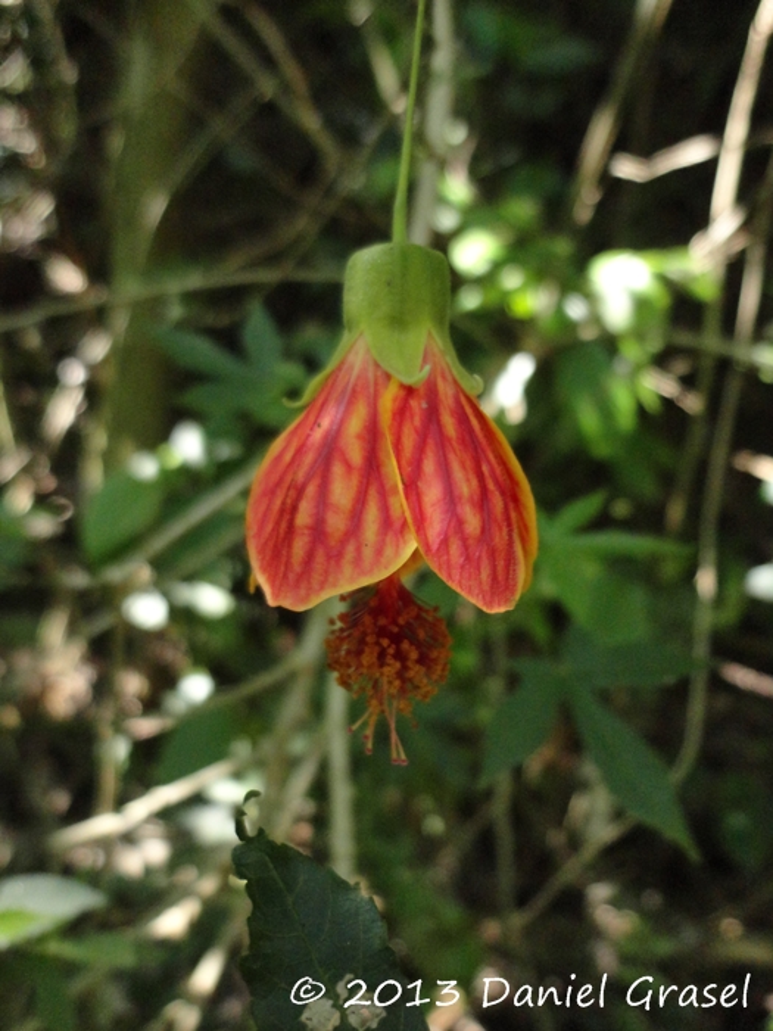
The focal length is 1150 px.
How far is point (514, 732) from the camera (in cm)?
15.2
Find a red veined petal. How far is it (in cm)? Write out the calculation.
Location: (461, 488)
Endpoints: (429, 340), (505, 609)
Size in pixels = sqrt((505 - 429)^2 + (609 - 340)^2) = 280 px
Actual size: about 2.8 cm
Depth = focal length * actual size / size in pixels = 1150 * 2.8 / 280 = 11.5 cm
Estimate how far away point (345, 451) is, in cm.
11.5
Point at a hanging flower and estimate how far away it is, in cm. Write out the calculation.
Location: (393, 486)
Endpoints: (393, 756), (398, 248)
Size in pixels = sqrt((398 - 393)^2 + (756 - 248)^2) = 508 px
Actual size: about 5.1 cm
Depth = focal length * actual size / size in pixels = 1150 * 5.1 / 508 = 11.5 cm
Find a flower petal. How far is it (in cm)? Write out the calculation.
Location: (330, 494)
Endpoints: (301, 609), (362, 340)
Size in pixels = sqrt((362 - 301)^2 + (609 - 340)^2) = 276 px
Actual size: about 2.7 cm
Depth = focal length * actual size / size in pixels = 1150 * 2.7 / 276 = 11.2 cm
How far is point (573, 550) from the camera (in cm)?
15.7
